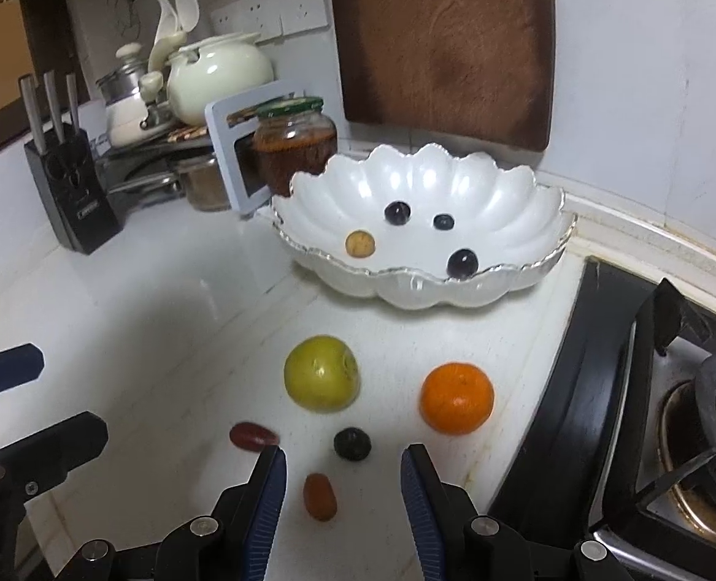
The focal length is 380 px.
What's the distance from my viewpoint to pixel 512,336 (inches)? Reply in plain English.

Pixel 512,336 sits 11.0 inches from the camera.

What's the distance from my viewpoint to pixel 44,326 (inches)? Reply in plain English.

Pixel 44,326 sits 14.6 inches from the camera.

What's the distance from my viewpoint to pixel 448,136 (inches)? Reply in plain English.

Pixel 448,136 sits 17.7 inches from the camera.

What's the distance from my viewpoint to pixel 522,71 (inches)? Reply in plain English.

Pixel 522,71 sits 12.5 inches from the camera.

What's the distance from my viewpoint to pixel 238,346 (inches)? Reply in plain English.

Pixel 238,346 sits 11.8 inches from the camera.

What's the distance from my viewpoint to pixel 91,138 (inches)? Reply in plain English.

Pixel 91,138 sits 22.3 inches from the camera.

